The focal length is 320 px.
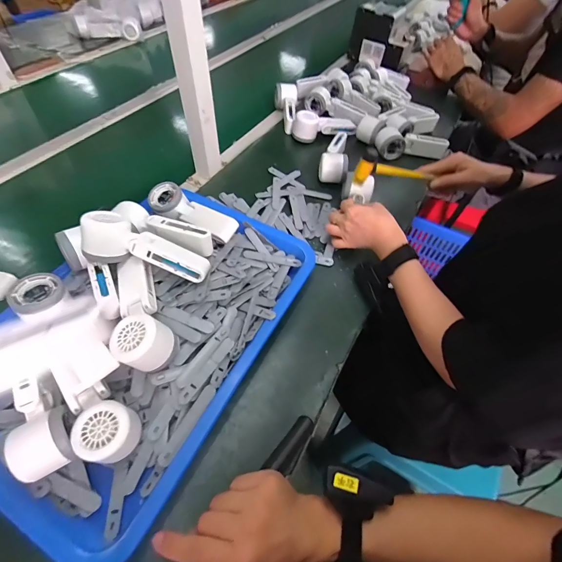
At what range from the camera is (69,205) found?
1.60 m

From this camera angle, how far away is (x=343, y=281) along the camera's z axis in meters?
0.54

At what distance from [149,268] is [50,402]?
0.19m

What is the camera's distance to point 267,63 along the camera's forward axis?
1.83 m

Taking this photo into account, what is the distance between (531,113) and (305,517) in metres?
1.03

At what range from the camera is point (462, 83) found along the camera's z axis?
94.4cm

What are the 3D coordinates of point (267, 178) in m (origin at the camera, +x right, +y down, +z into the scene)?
(-0.030, -0.220, 0.688)

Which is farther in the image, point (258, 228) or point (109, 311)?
point (258, 228)

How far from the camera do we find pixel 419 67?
1.06m

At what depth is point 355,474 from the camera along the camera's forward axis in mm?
333

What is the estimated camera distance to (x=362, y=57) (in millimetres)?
1119

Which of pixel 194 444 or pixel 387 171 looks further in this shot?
pixel 387 171

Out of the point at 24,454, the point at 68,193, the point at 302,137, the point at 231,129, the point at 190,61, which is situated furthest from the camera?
the point at 231,129

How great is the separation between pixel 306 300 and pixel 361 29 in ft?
3.49

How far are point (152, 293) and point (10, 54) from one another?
154.1 centimetres

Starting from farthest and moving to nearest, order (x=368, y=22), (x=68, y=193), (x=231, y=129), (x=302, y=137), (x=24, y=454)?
(x=231, y=129)
(x=68, y=193)
(x=368, y=22)
(x=302, y=137)
(x=24, y=454)

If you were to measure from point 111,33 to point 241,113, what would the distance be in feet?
3.00

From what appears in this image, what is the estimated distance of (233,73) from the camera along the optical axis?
1801 mm

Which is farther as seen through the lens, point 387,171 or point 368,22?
point 368,22

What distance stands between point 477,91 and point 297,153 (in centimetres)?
55.0

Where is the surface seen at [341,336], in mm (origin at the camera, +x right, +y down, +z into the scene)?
(90, 83, 481)

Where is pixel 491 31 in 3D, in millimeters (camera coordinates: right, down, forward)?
(665, -786, 1014)

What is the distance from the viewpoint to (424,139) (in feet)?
2.52
